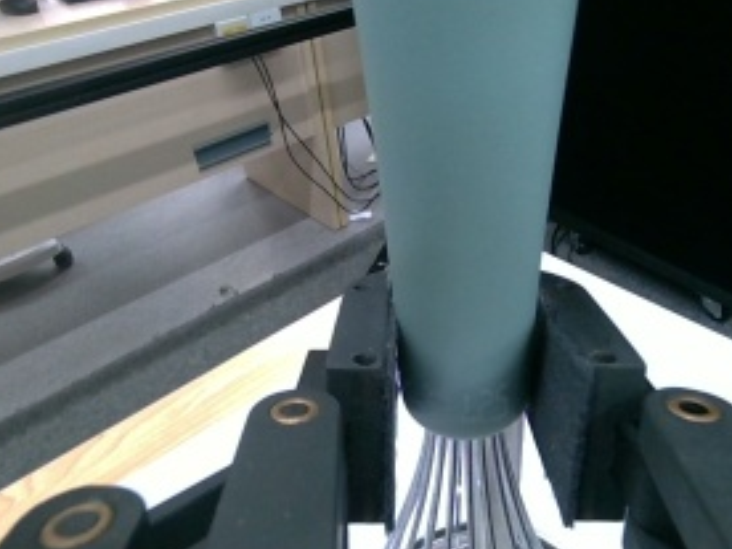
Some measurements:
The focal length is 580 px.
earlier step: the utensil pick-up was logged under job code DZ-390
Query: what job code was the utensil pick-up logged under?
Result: it was logged under job code DZ-390.
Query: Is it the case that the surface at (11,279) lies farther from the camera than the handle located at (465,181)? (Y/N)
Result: Y
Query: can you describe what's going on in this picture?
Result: a black gripper is holding a whisk by its teal handle, with the metal wires pointing down over a white surface. behind it there's a grey floor with a step, some pale furniture with loose black cables, and a big dark panel on the right.
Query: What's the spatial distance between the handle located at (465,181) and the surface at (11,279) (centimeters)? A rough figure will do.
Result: 203 centimetres
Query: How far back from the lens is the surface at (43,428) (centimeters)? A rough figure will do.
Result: 130 centimetres
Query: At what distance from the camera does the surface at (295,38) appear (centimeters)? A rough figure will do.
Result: 109 centimetres
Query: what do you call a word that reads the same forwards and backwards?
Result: it's called a palindrome.
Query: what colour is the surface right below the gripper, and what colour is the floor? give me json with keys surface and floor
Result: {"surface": "white", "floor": "grey"}
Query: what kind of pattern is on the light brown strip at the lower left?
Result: it has a wood grain pattern.
